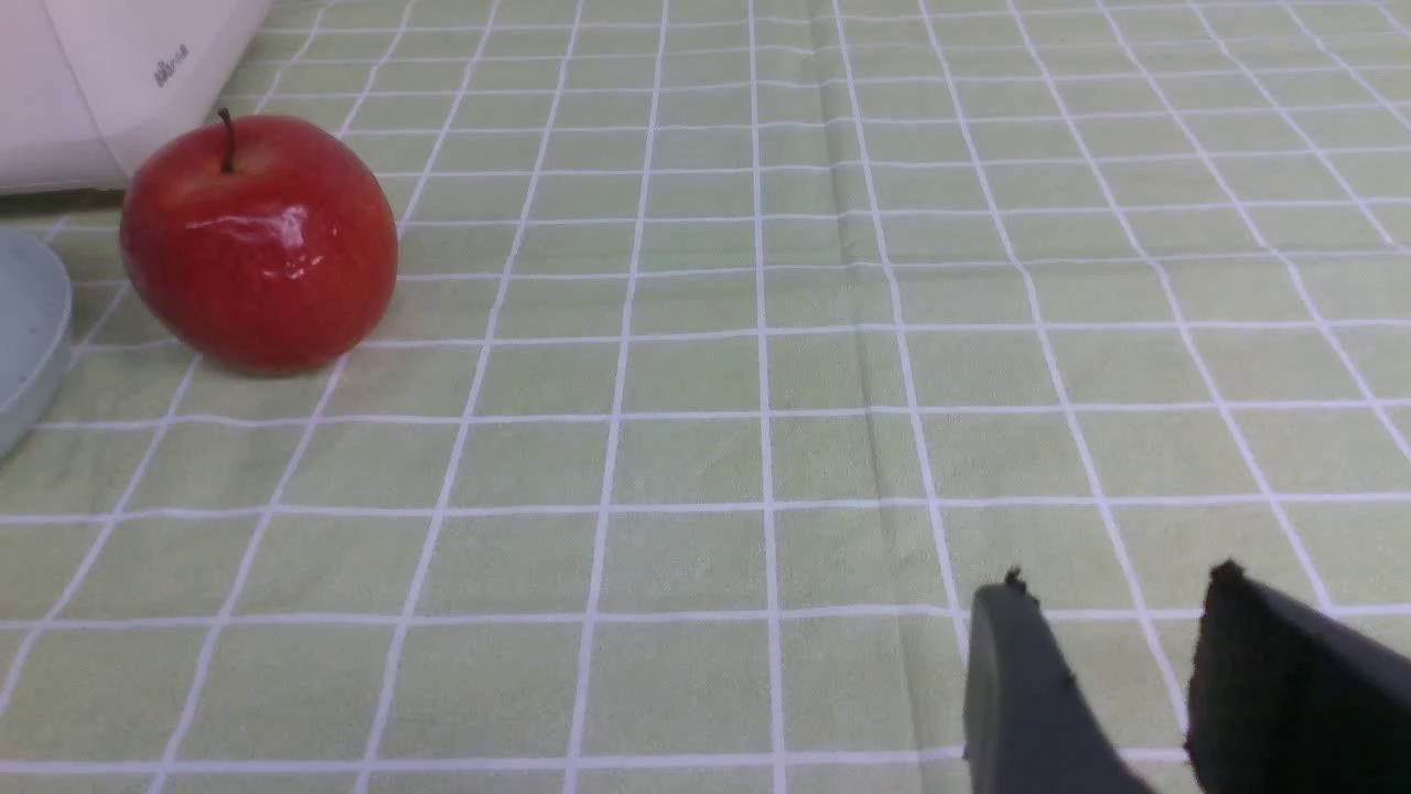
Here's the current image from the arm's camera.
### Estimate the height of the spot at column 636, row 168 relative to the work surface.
0.000 m

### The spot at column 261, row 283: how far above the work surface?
0.046 m

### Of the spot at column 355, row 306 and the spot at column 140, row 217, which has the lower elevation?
the spot at column 355, row 306

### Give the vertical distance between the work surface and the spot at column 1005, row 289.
0.000 m

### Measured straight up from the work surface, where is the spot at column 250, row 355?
0.019 m

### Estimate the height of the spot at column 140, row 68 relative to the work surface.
0.060 m

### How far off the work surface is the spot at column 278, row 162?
0.069 m

